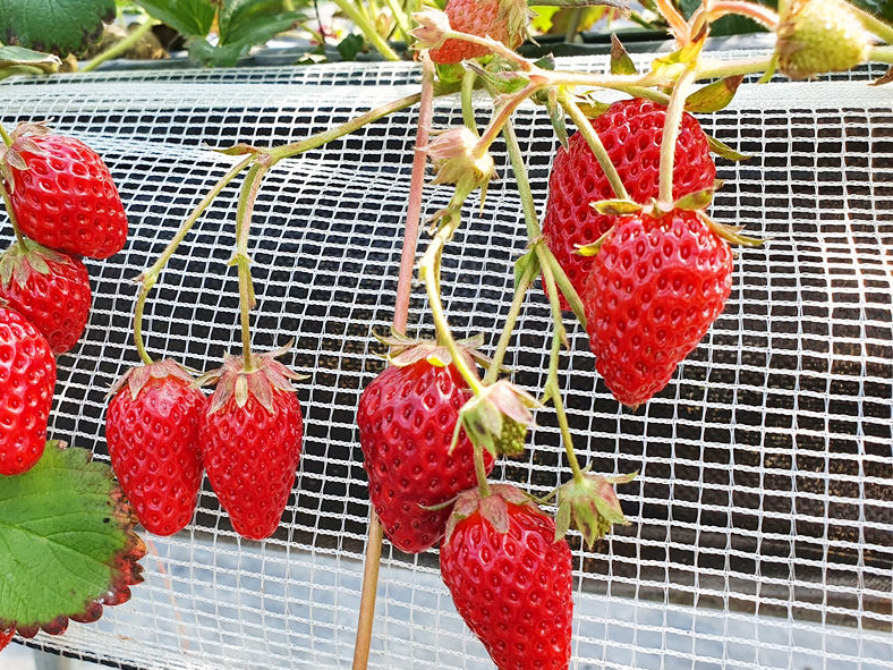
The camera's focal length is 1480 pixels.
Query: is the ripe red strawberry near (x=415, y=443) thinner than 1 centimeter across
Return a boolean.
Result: false
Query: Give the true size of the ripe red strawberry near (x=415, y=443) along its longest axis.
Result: ~4.5 centimeters
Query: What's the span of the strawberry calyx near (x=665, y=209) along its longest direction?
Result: ~3.6 centimeters
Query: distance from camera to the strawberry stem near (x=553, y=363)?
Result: ~30.1 centimeters
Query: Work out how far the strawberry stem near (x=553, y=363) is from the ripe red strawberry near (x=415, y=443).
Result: ~3.5 centimeters
